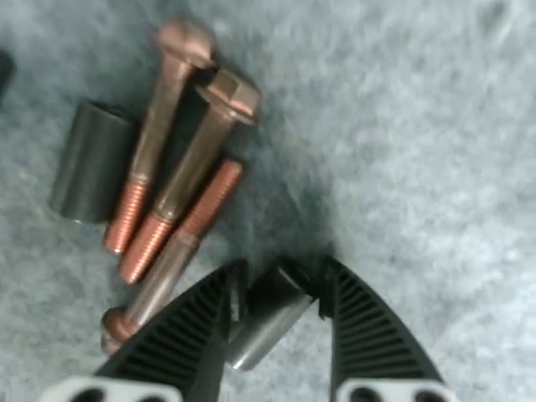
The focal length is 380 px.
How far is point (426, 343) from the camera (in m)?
0.122
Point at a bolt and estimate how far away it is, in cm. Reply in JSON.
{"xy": [185, 45], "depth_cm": 9.8}
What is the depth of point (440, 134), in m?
0.107
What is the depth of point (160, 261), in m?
0.116
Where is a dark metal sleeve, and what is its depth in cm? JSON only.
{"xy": [103, 136], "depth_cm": 10.5}
